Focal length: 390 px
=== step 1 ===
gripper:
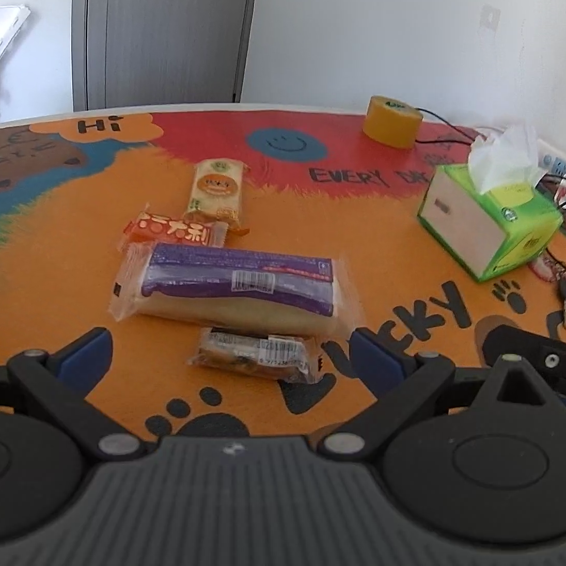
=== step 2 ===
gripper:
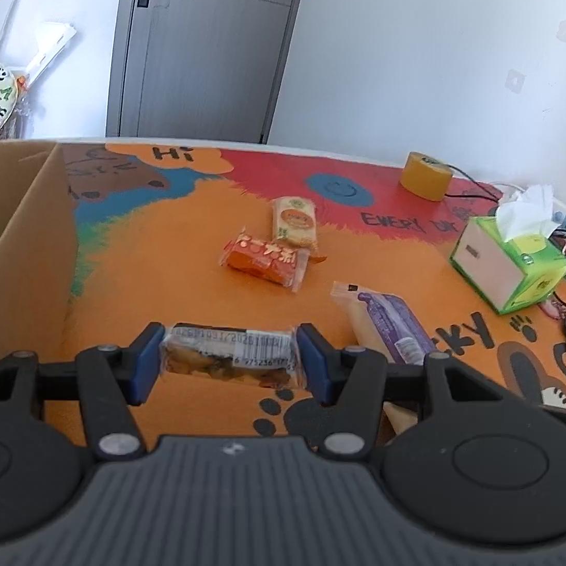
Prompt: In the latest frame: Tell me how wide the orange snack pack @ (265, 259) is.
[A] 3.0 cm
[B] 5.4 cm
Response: A

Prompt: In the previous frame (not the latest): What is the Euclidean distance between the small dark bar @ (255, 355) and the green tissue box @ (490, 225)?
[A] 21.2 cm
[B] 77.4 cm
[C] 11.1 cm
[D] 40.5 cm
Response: A

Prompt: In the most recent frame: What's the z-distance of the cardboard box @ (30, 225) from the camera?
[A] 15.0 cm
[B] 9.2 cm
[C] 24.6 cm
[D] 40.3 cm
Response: A

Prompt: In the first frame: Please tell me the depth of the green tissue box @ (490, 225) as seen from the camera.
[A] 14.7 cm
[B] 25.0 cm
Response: B

